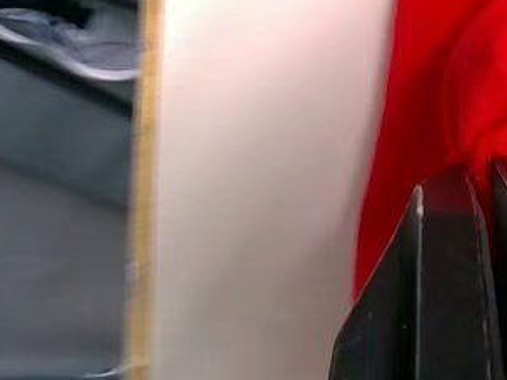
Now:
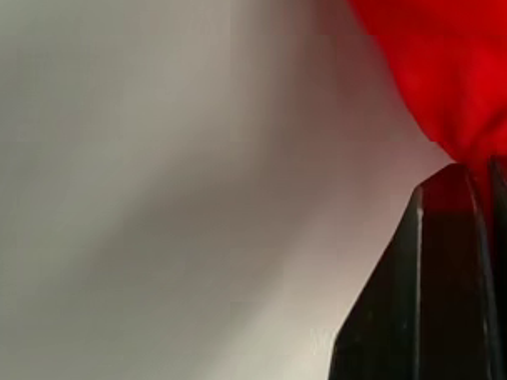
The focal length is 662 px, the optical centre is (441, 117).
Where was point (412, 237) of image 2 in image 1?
on the gripper
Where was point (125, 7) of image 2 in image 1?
hidden
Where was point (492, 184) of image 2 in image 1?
on the gripper
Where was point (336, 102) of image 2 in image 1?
out of view
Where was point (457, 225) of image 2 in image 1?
on the gripper
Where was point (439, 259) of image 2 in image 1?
on the gripper
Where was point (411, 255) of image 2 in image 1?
on the gripper
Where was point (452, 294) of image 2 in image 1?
on the gripper
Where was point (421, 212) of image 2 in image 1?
on the gripper
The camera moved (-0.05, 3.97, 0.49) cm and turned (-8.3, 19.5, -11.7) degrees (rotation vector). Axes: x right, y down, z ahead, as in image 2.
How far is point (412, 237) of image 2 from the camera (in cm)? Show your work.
Match in image 1: it moves with the camera, so can't triangulate
Estimated depth ≈ 7.3 cm
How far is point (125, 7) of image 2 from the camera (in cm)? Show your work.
Match in image 1: hidden, so can't triangulate
Estimated depth ≈ 10.9 cm
